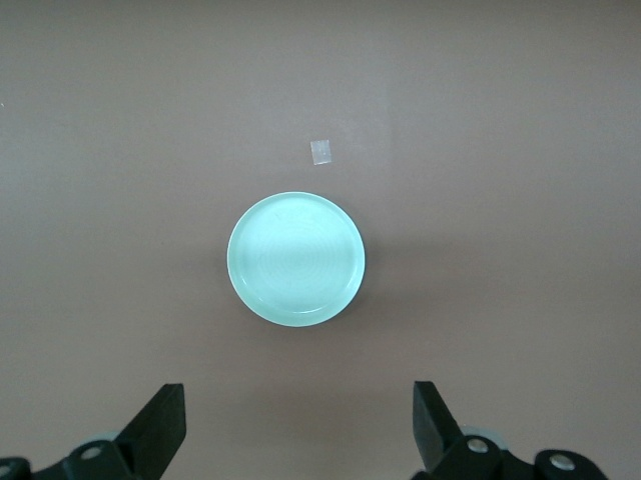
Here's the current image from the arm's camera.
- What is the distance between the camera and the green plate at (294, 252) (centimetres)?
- 53.3cm.
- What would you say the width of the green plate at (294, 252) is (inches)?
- 7.3in.
